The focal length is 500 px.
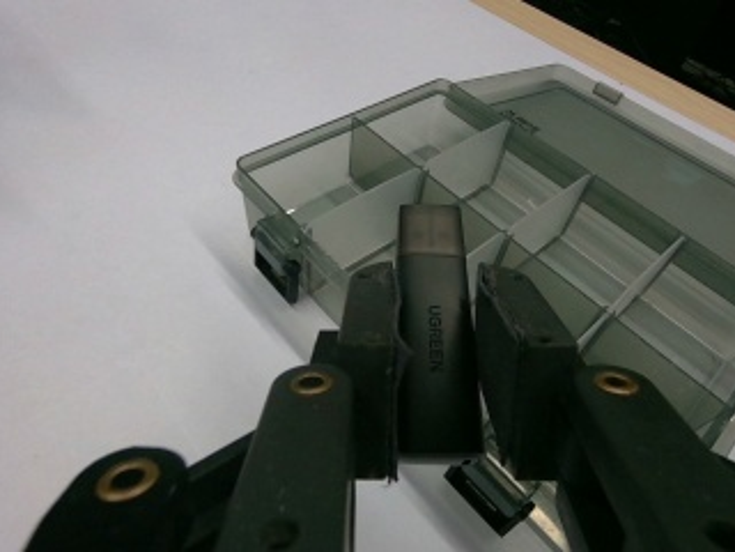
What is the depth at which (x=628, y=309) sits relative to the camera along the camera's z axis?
0.735 ft

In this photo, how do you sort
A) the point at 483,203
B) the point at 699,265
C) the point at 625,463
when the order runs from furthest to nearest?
the point at 483,203 > the point at 699,265 > the point at 625,463

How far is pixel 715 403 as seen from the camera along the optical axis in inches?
6.18

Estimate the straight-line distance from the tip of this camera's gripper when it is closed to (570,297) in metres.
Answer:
0.096

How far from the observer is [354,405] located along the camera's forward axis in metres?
0.069

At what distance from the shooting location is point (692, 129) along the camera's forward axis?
330 millimetres

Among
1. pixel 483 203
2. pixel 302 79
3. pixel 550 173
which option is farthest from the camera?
pixel 302 79

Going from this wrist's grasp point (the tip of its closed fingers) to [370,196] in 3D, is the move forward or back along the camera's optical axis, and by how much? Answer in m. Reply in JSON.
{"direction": "forward", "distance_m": 0.093}

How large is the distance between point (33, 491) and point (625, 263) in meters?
0.260

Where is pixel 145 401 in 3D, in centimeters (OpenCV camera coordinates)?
(-8.0, 4.5, 18.5)

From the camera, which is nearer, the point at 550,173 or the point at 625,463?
the point at 625,463

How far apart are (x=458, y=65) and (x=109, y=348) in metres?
0.299

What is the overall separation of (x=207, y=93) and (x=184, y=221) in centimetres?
11.2

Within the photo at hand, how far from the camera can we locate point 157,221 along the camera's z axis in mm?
241

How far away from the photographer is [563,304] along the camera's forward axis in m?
0.188

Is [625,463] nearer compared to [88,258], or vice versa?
[625,463]

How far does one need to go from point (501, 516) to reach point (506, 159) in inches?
6.99

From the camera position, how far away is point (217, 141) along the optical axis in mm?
283

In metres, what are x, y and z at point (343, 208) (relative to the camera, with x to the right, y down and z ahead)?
(-0.009, -0.027, 0.197)

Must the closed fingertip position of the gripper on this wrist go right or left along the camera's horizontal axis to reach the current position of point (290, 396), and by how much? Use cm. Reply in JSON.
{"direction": "left", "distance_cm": 2.5}

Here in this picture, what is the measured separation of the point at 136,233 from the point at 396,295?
18.9cm

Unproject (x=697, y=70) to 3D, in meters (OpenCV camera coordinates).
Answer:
(1.059, -0.661, 1.534)

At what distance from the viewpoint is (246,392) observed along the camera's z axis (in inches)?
7.49

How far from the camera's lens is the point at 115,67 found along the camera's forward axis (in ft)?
1.055

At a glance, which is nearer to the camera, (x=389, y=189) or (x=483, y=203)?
(x=389, y=189)

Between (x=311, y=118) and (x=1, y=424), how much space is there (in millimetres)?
215

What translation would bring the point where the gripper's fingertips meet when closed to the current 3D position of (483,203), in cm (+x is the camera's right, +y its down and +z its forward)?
(4.8, -4.5, 15.5)
